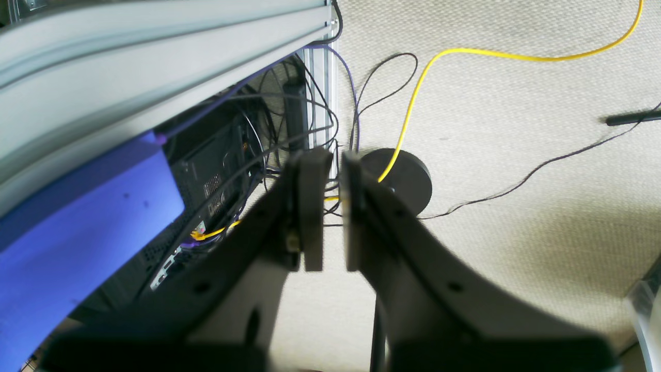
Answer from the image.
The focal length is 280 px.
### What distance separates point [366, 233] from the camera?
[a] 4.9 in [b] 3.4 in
[b]

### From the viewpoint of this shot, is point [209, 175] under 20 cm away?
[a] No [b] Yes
[a]

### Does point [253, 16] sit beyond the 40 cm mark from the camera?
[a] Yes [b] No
[b]

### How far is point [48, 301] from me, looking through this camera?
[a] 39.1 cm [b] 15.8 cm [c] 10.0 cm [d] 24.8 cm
[c]

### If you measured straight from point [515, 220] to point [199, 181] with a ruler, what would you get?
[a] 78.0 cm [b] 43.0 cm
[a]

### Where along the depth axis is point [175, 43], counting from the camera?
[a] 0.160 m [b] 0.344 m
[a]

